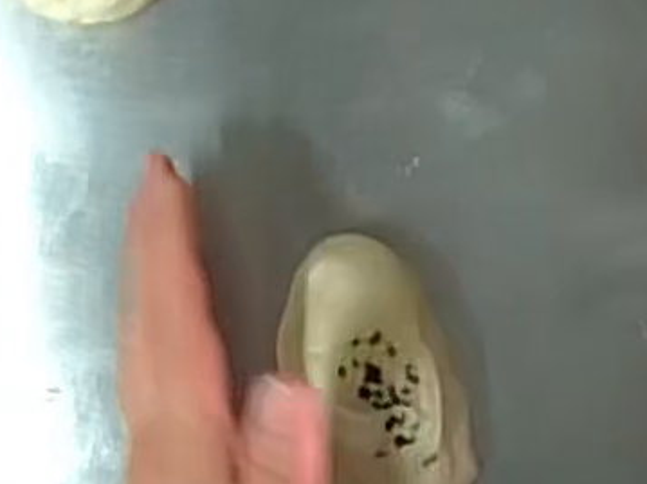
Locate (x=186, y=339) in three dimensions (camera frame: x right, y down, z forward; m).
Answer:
(-0.038, 0.027, 0.331)

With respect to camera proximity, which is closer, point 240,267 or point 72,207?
point 240,267

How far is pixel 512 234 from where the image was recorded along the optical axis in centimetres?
42.6

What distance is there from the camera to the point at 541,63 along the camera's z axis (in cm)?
42.6

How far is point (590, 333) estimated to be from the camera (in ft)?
1.41

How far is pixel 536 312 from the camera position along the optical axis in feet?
1.40

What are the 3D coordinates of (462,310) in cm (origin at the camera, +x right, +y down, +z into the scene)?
(4.6, 2.3, 42.4)

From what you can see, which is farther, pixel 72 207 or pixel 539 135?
pixel 72 207

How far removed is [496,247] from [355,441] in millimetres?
93

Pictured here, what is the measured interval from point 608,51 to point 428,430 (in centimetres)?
14.8

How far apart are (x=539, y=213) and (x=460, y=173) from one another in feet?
0.10

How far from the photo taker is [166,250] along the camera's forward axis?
336 millimetres

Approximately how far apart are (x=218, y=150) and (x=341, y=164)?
0.141 feet

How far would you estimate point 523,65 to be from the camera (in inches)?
16.76

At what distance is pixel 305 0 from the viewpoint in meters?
0.42

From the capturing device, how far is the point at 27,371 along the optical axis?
1.615 feet

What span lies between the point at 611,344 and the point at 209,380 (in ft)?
0.54

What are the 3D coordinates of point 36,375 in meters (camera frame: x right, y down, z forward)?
(-0.120, 0.056, 0.495)

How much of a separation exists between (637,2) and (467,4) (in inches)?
2.24

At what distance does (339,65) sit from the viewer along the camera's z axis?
42.3cm
